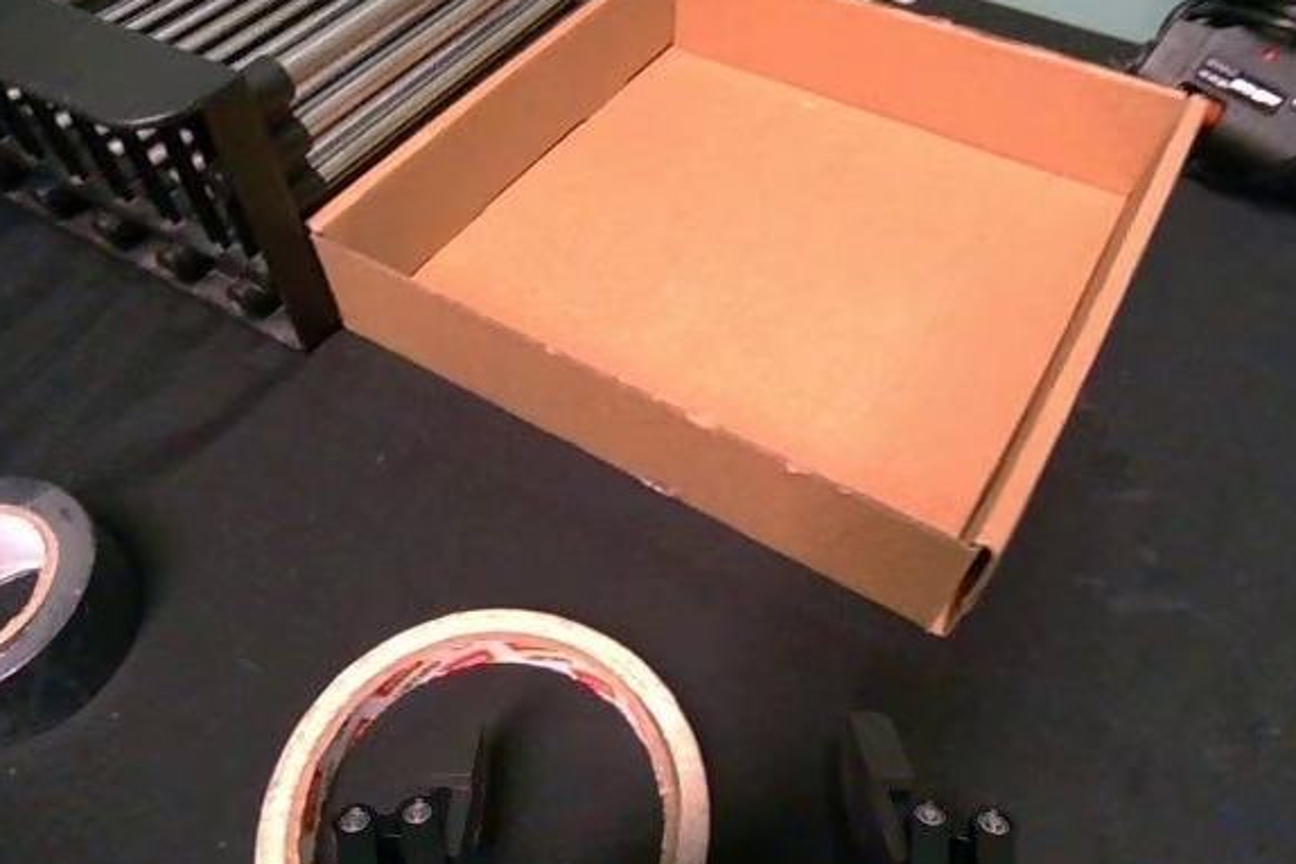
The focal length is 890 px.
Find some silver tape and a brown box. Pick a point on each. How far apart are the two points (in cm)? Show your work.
Silver tape: at (77, 598), depth ~ 19.6 cm
Brown box: at (588, 382), depth ~ 22.0 cm
Difference in the image plane ~ 12.3 cm
Depth difference = 22.0 - 19.6 = 2.4 cm
Distance = sqrt(difference in the image plane**2 + depth difference**2) = sqrt(12.3**2 + 2.4**2) = 12.5 cm
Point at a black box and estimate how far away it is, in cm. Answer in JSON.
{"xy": [114, 77], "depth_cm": 20.6}
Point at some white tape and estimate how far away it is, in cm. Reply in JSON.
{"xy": [362, 709], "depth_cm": 20.0}
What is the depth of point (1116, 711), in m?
0.201
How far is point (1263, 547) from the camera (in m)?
0.226
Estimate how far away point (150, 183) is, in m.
0.262
